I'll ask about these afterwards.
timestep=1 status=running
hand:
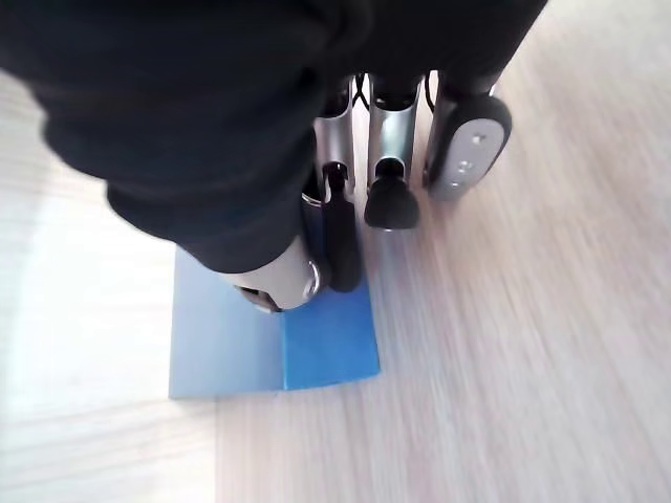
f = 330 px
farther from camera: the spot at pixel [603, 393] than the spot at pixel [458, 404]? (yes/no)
No.
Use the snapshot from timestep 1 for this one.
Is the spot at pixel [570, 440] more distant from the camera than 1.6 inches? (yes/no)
Yes.
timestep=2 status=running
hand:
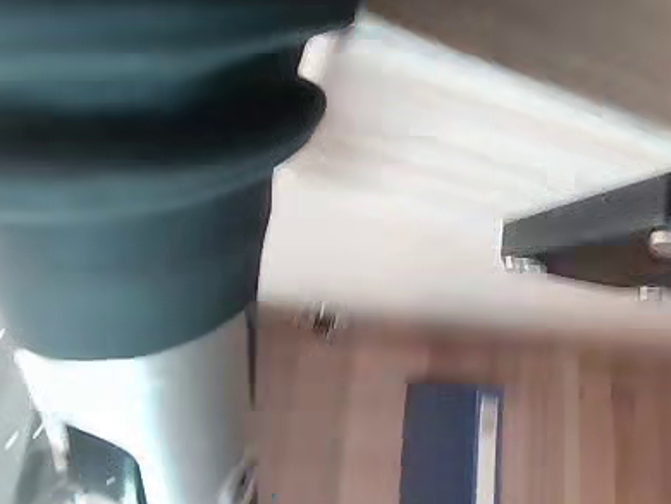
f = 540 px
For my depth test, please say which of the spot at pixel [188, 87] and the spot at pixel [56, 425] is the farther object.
Looks like the spot at pixel [56, 425].
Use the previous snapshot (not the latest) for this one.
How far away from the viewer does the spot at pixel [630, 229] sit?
Close to 3.7 inches.
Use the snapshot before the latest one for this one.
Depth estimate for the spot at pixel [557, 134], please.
I'd estimate 4.3 inches.
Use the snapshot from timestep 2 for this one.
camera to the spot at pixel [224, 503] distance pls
4.6 inches or so.
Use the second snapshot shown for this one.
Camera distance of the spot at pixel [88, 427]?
Maybe 3.8 inches.
